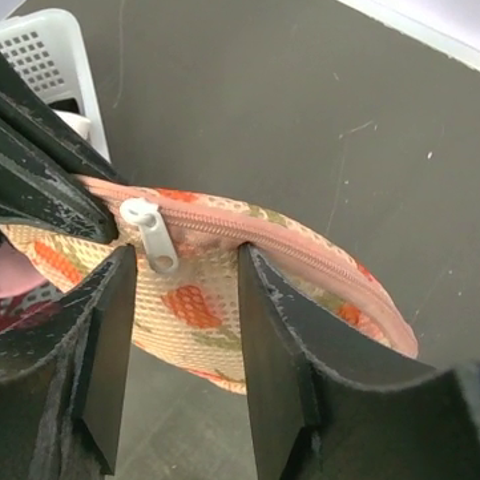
Fingertips to the bag @ [186, 236]: how far, in cm? Return JSON.
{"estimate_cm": 0.9}
